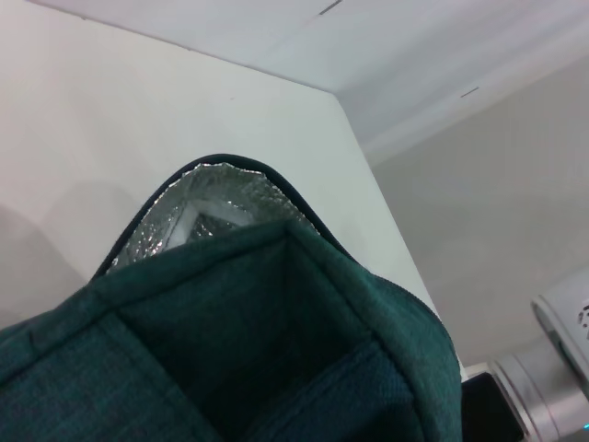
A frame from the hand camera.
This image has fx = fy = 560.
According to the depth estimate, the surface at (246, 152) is 585 millimetres from the camera.
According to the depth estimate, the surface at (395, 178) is 1497 millimetres from the camera.
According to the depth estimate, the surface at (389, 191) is 1506 millimetres from the camera.
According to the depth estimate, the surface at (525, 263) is 1403 millimetres from the camera.
